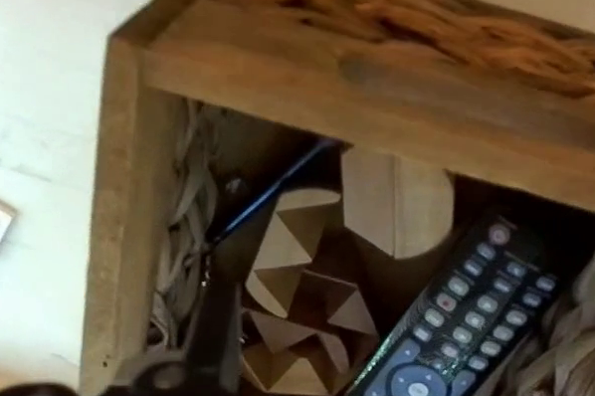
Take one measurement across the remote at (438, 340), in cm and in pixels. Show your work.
Real span ≈ 4.6 cm
Edge pixels: (404, 314), (486, 376)
Span in the image = √((486 − 404)² + (376 − 314)²) = 103 px
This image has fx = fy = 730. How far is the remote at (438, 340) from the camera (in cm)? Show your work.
Depth = focal length × real span ÷ span in the image = 730 × 4.6 ÷ 103 = 32.6 cm
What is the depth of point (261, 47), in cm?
19.9
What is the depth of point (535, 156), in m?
0.18
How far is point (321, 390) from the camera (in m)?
0.36
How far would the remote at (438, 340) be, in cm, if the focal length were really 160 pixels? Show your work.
Depth = focal length × real span ÷ span in the image = 160 × 4.6 ÷ 103 = 7.1 cm
